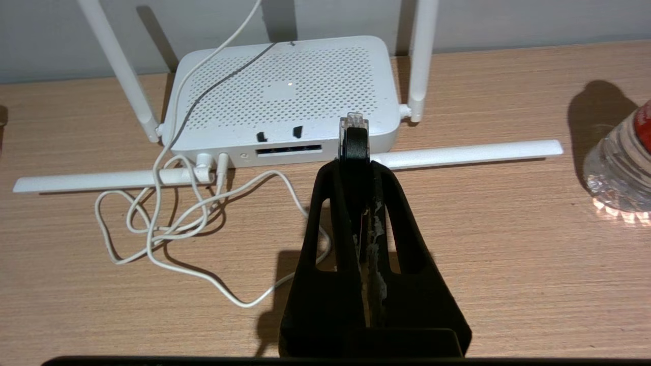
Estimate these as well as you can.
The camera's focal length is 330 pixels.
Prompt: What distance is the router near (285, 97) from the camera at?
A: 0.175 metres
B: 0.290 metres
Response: B: 0.290 metres

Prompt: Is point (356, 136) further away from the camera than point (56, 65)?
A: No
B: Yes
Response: A: No

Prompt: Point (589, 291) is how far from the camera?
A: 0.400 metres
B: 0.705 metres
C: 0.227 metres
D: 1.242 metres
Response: C: 0.227 metres

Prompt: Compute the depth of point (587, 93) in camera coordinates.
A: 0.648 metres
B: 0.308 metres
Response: B: 0.308 metres

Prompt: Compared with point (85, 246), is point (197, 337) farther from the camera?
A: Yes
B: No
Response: B: No

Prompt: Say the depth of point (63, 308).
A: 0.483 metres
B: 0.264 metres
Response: B: 0.264 metres

